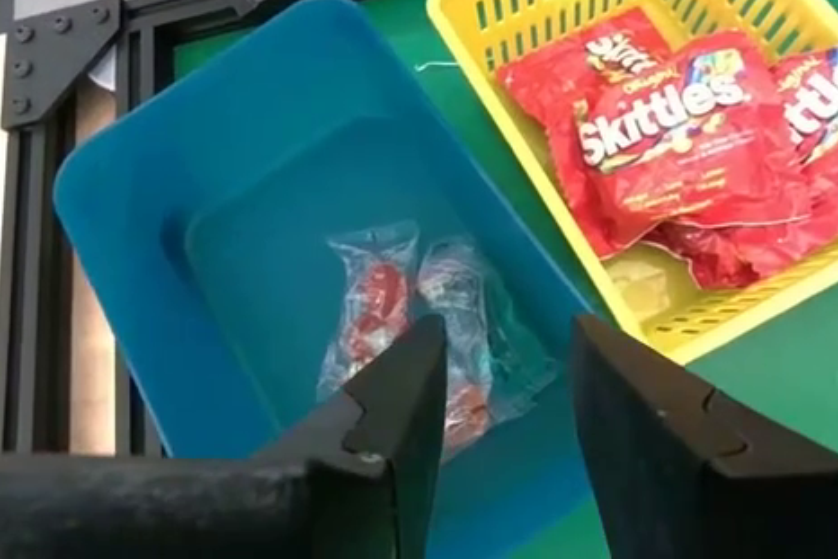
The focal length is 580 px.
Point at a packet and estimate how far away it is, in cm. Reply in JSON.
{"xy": [687, 151], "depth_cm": 19.6}
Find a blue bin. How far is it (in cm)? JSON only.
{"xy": [295, 148], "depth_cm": 26.6}
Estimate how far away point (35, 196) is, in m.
0.266
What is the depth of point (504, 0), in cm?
22.7
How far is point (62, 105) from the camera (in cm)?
28.3
